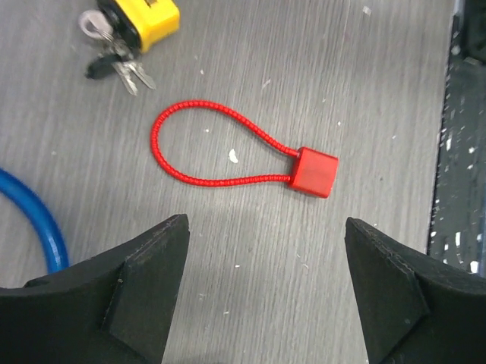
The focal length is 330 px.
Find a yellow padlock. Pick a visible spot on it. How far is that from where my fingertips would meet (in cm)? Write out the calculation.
Where the fingertips would meet: pixel (264, 223), depth ≈ 14.9 cm
Yellow padlock: pixel (143, 19), depth ≈ 21.0 cm
Forward = object depth − fingertip depth = 21.0 − 14.9 = 6.1 cm
Right of the fingertips ≈ -8.0 cm
Down from the fingertips ≈ -12.4 cm
Straight-line distance = √(forward² + right² + down²) = √(6.1² + (-8.0)² + (-12.4)²) = 16.0 cm
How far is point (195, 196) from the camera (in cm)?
24.2
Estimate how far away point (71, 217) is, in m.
0.22
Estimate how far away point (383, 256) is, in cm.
9.9
